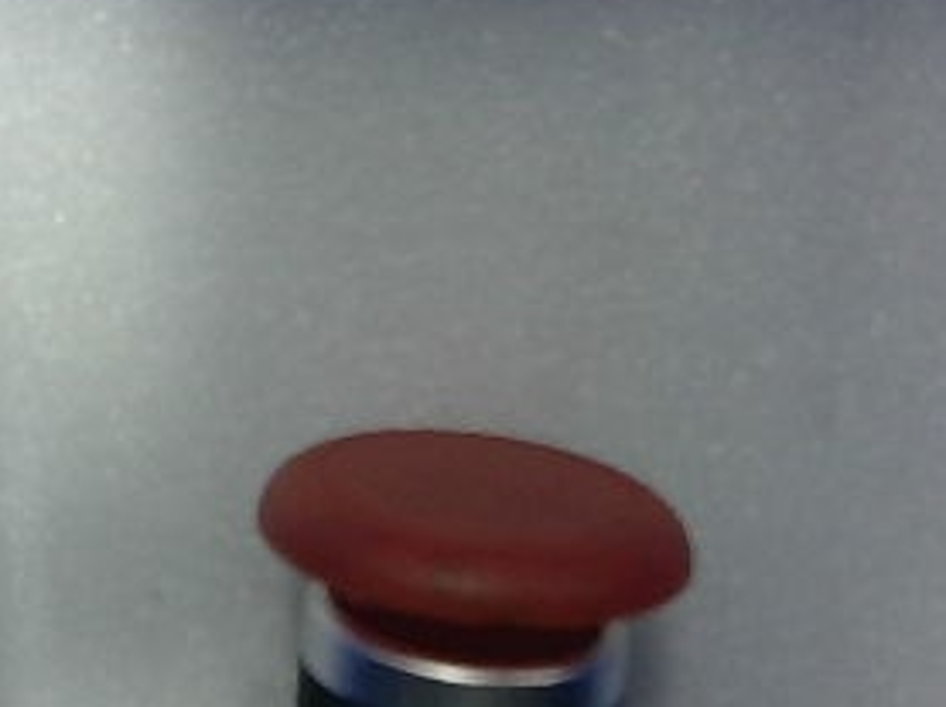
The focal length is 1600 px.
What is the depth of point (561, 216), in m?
0.178
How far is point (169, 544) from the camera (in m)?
0.186
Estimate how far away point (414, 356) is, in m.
0.181
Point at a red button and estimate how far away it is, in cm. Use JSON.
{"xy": [500, 541], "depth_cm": 16.0}
